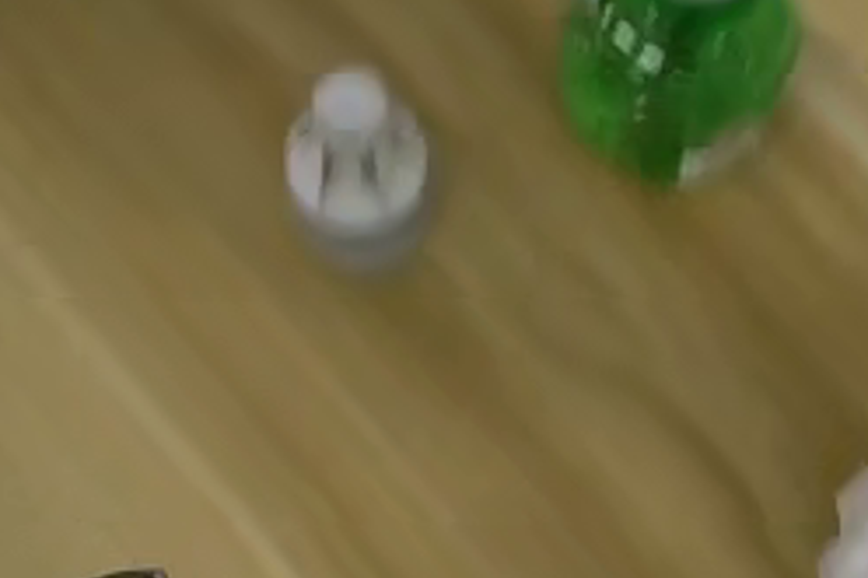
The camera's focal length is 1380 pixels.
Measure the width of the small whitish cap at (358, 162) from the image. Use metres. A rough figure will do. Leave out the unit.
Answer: 0.03
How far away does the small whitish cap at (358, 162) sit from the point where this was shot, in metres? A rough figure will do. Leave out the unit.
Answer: 0.25
